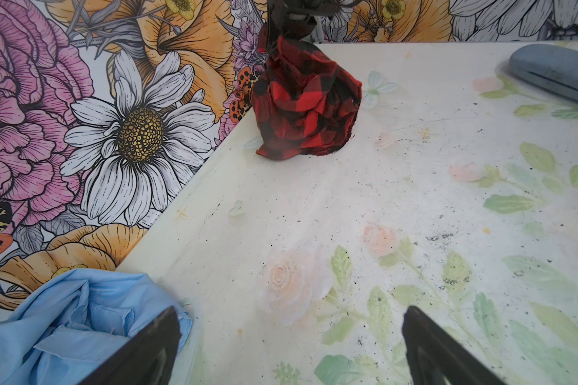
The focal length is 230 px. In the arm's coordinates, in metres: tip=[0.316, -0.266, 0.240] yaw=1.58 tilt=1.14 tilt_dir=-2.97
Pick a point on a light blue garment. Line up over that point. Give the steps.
Light blue garment: pixel (77, 319)
Spot straight below the gripper: (358, 357)
Gap right in the picture ≈ -0.409 m
Gap up in the picture ≈ 0.054 m
Picture right, in the arm's axes = (cos(yaw), sin(yaw)) = (cos(1.58), sin(1.58)) = (-0.009, 1.000)
Picture up, in the arm's axes = (-sin(yaw), cos(yaw)) = (-1.000, -0.009)
Move = gap right × picture right + gap up × picture up = -0.409 × (-0.009, 1.000) + 0.054 × (-1.000, -0.009) = (-0.050, -0.409) m
New position = tip + move = (0.316, -0.266) + (-0.050, -0.409) = (0.266, -0.675) m
Distance to move = √((-0.050)² + (-0.409)²) = 0.412 m
Lined up before moving (within 0.02 m)? 0.412 ≥ 0.02, so no
